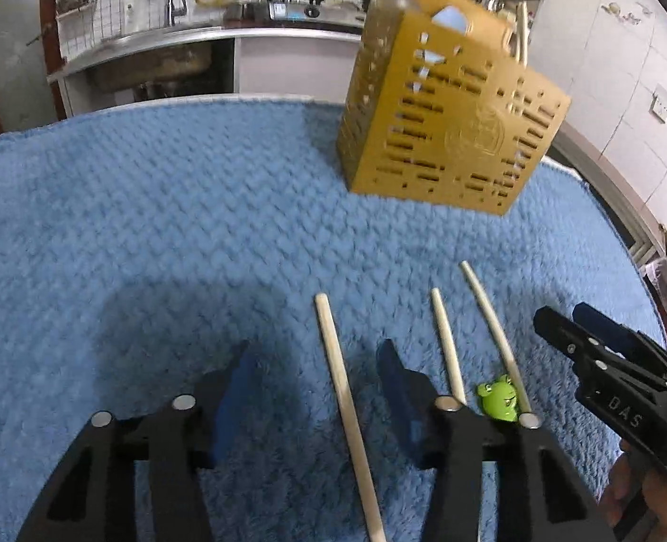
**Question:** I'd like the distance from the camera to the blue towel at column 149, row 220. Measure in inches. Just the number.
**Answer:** 6.0

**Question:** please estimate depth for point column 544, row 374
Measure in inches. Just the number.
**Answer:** 5.7

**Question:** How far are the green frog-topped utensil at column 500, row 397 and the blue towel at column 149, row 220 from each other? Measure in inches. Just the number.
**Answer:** 8.6

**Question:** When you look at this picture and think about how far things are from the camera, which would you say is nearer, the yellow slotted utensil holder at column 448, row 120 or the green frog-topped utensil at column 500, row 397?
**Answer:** green frog-topped utensil

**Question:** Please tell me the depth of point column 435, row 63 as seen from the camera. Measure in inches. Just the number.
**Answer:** 4.9

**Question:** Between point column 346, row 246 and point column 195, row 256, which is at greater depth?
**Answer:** point column 346, row 246

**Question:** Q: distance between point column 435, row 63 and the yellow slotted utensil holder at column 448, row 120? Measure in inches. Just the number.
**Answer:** 1.6

